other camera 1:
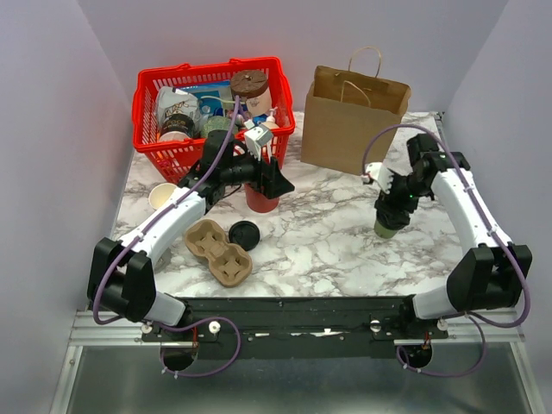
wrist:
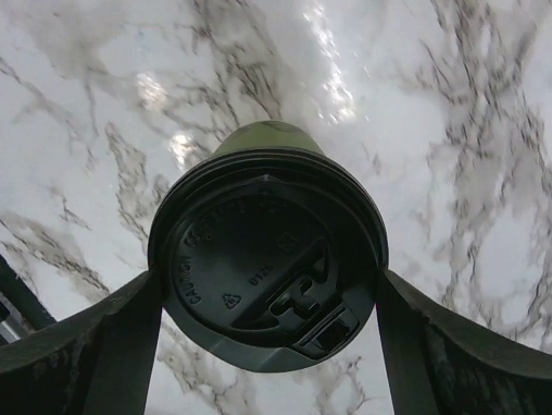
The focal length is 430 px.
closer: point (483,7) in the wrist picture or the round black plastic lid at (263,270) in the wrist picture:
The round black plastic lid at (263,270) in the wrist picture.
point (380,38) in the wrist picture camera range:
23.9 cm.
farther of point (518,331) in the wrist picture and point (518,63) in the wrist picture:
Point (518,331) in the wrist picture.
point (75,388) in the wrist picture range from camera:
8.3 cm.
